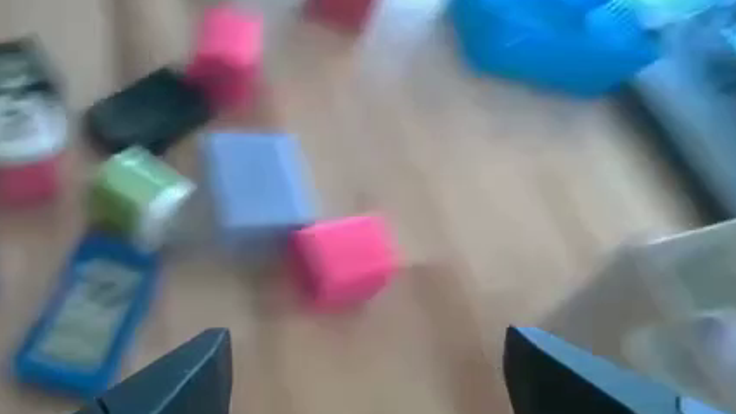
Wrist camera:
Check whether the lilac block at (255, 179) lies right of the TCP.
no

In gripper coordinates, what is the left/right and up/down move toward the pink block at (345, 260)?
You'd move 0.2 centimeters left and 3.6 centimeters down.

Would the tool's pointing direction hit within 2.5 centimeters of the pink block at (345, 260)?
no

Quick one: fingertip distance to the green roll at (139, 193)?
16.0 centimeters away.

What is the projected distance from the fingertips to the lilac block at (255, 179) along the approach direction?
I'd say 16.4 centimeters.

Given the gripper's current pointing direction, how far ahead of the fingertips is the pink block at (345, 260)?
14.0 centimeters along the approach axis.

